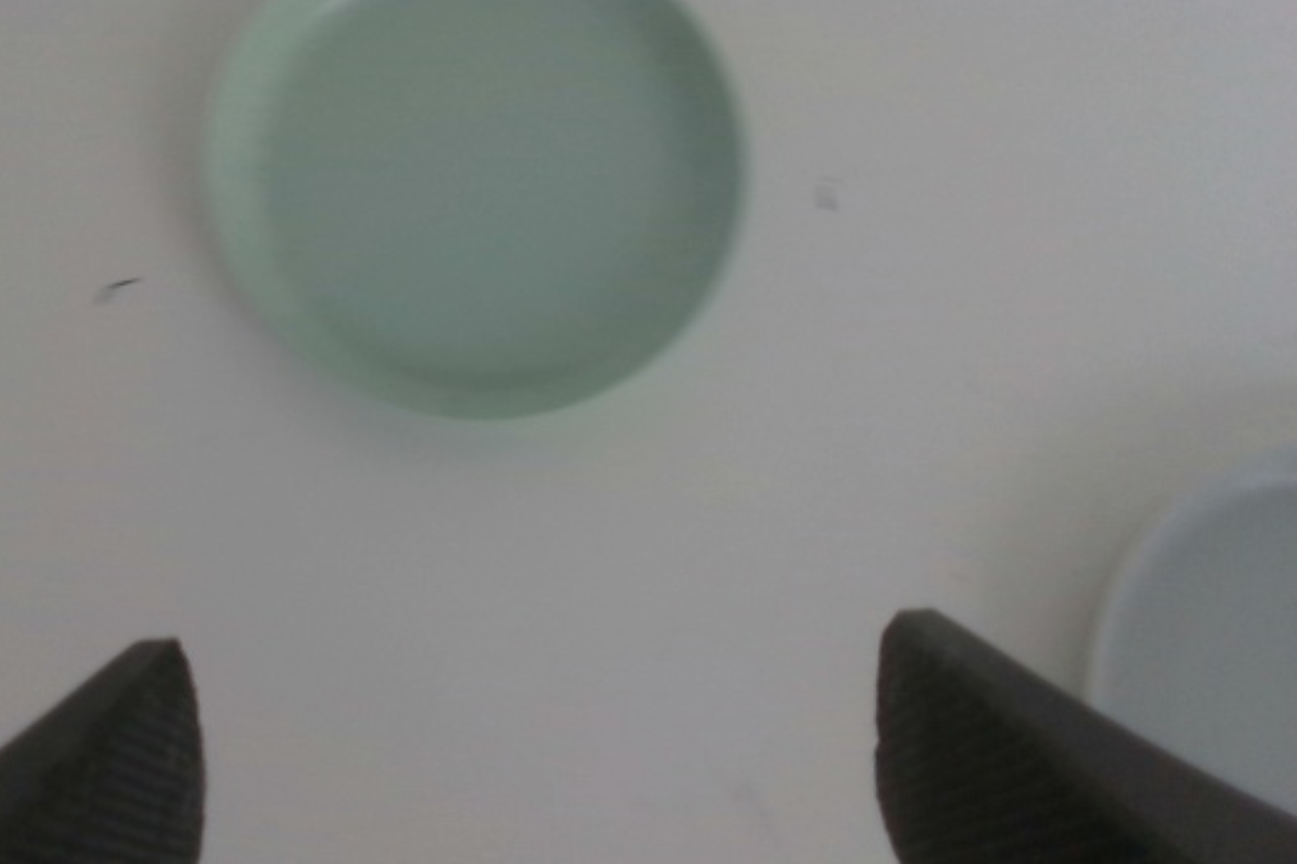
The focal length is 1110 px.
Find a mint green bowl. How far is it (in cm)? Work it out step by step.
Pixel: (478, 185)
Opposite edges: (210, 198), (742, 198)
Span in the image = 742 − 210 = 532 px
True span ≈ 19.2 cm
Distance = focal length × true span ÷ span in the image = 1110 × 19.2 ÷ 532 = 40.1 cm
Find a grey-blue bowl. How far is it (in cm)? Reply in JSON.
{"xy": [1217, 631], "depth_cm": 35.7}
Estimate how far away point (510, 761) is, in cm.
36.1
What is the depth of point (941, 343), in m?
0.388
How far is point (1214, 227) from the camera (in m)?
0.393
